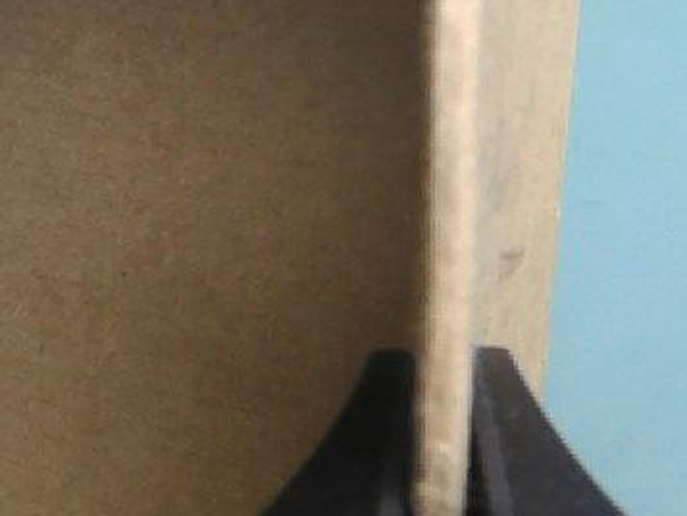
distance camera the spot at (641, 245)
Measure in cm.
33.6

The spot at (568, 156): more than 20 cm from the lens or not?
yes

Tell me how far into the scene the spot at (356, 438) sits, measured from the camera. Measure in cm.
9.6

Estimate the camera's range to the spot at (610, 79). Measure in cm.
33.9

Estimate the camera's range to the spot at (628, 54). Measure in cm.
33.9

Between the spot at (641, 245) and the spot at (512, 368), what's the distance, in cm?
24.1

